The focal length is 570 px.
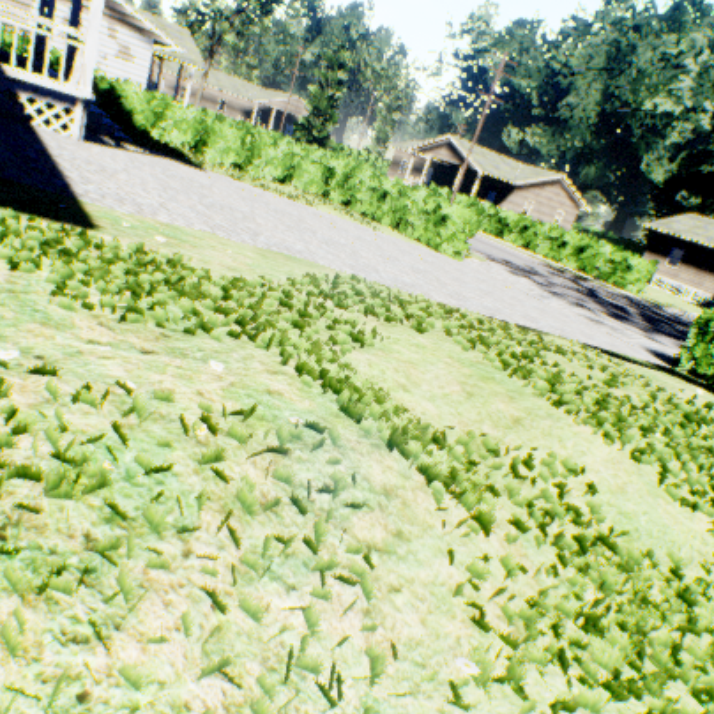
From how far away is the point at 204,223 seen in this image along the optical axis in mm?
7883

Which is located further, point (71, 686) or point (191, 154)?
point (191, 154)

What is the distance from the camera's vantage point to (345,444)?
2.82m

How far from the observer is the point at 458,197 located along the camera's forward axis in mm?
45662

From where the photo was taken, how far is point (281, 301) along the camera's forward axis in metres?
4.54

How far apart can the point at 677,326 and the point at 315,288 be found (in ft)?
84.6

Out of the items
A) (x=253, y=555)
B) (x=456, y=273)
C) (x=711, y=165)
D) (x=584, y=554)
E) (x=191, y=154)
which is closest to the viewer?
(x=253, y=555)

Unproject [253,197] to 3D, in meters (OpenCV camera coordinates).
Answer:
(-2.64, -4.09, 14.33)

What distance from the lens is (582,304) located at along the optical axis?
71.5 ft

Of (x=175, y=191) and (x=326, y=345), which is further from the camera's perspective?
(x=175, y=191)

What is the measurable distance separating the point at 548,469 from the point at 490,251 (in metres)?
29.3

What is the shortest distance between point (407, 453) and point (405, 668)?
858mm

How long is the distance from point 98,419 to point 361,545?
1.21 m

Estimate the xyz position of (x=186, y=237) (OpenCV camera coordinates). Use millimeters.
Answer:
(-1905, -1335, 6260)

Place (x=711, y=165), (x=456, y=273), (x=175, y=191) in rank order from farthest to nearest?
(x=711, y=165) > (x=456, y=273) > (x=175, y=191)

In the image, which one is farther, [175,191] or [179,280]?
[175,191]

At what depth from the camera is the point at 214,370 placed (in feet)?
10.2

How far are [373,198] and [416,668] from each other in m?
25.7

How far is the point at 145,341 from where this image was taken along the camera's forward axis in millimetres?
3155

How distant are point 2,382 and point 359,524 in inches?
60.5

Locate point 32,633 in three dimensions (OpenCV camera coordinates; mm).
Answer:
(-946, 805, 1639)

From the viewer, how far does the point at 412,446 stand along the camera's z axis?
2717mm

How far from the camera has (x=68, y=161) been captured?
823cm
